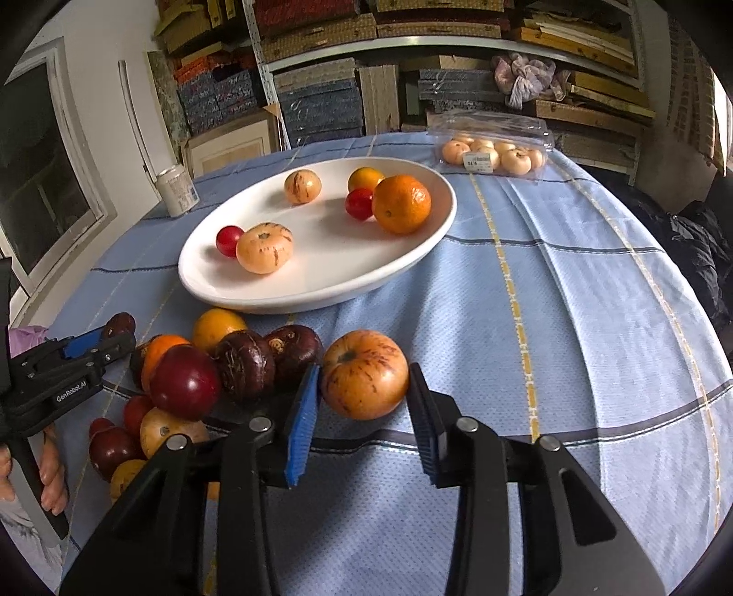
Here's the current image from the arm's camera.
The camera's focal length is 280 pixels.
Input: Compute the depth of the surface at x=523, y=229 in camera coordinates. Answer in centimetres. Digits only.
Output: 22.8
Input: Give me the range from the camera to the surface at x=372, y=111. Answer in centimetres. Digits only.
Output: 109.2
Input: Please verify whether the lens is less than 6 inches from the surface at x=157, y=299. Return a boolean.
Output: False
